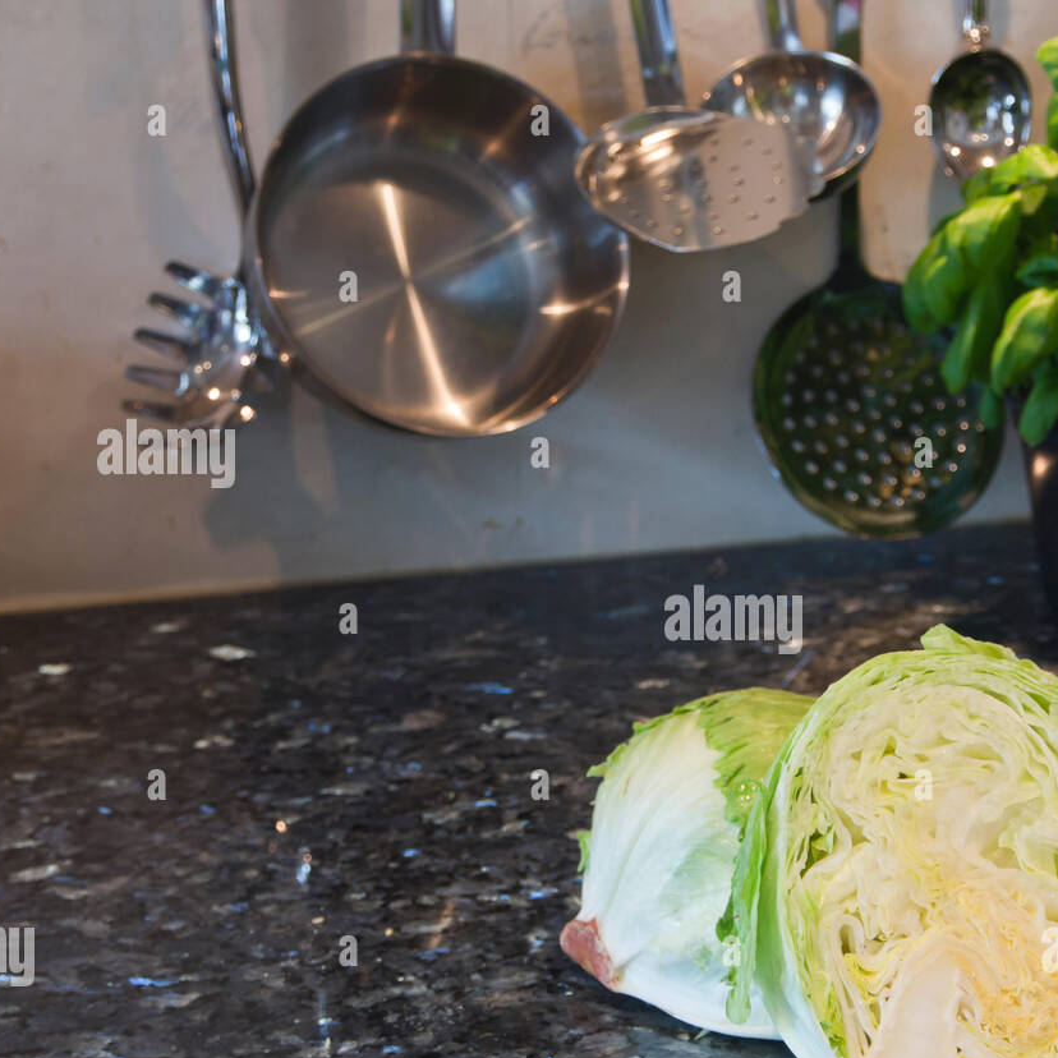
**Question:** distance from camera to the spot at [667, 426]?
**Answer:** 1325 millimeters

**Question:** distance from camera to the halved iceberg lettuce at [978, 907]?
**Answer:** 779 millimeters

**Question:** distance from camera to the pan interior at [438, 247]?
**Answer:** 1238 millimeters

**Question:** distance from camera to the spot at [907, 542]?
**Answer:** 1346 millimeters

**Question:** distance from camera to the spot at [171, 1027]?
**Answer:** 868 millimeters

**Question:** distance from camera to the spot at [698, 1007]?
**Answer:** 844 millimeters

